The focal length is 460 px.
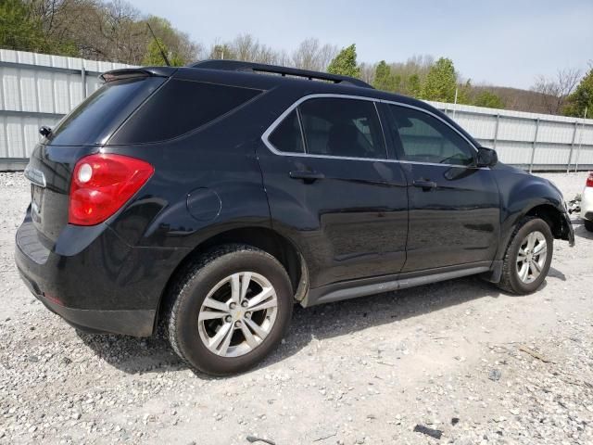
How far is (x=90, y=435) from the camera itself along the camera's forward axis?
2.28 m

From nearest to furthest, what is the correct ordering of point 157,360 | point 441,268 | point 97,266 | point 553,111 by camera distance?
point 97,266, point 157,360, point 441,268, point 553,111

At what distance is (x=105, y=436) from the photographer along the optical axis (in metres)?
2.28

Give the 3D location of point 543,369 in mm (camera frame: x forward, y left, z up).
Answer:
(3119, -1666, -991)

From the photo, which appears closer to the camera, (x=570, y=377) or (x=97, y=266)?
(x=97, y=266)

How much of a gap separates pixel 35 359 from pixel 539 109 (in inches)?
1868

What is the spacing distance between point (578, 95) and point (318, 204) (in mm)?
29742

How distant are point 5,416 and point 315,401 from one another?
1.63 meters

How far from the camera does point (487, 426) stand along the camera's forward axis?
2.49 metres

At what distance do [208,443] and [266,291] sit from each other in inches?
35.9

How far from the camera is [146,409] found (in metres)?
2.52

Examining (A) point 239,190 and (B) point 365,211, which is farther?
(B) point 365,211

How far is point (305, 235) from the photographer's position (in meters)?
2.92

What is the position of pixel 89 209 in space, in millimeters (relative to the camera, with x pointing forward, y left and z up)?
(2336, 1046, 63)

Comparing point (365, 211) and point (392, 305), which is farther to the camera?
point (392, 305)

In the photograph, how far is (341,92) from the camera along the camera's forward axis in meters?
3.29

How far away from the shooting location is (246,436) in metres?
2.34

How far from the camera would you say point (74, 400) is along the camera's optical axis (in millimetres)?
2549

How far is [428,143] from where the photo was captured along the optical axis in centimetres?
373

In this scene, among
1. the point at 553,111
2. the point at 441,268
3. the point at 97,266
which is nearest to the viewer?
the point at 97,266

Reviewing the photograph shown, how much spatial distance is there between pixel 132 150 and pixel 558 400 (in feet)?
9.28

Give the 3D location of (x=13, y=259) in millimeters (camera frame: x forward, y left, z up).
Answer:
(4734, 2898, -375)

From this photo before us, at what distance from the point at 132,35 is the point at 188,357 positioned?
87.3 feet
